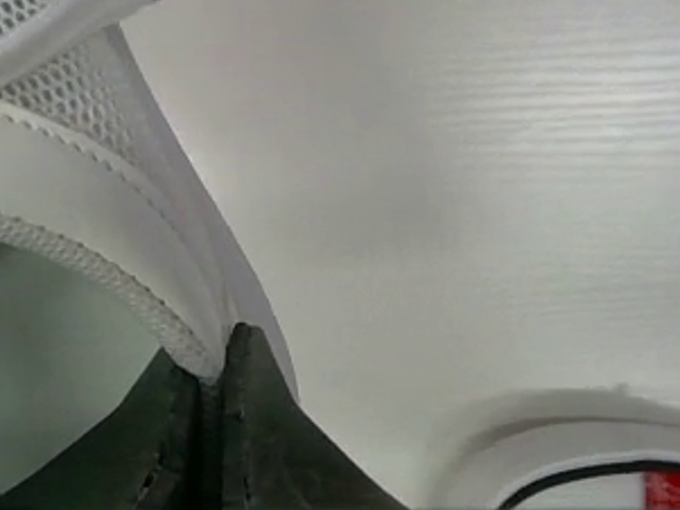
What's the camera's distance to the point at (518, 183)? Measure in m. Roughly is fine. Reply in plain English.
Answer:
Depth: 0.32 metres.
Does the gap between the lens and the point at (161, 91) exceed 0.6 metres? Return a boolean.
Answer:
false
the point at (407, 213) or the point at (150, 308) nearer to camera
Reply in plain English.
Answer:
That would be the point at (150, 308).
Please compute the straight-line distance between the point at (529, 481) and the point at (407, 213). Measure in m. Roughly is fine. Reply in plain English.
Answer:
Approximately 0.10 metres.
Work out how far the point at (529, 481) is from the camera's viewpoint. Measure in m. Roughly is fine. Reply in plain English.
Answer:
It's roughly 0.28 metres from the lens.
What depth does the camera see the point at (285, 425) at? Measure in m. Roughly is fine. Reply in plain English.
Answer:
It's about 0.10 metres away.
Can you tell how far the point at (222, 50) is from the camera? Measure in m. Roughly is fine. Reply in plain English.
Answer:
It's roughly 0.32 metres from the lens.
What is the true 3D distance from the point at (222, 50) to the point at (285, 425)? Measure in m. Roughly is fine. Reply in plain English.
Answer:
It's about 0.24 metres.
